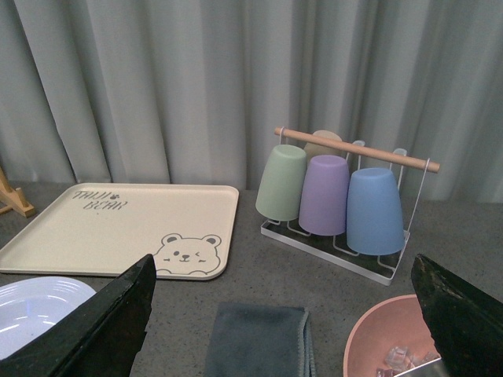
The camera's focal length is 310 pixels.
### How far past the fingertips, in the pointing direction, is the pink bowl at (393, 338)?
Roughly 127 millimetres

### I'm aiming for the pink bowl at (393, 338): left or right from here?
Right

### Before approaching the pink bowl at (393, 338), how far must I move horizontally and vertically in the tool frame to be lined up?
Right by 138 millimetres and down by 222 millimetres

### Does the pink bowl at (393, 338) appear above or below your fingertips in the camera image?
Below

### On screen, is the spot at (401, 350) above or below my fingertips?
Below

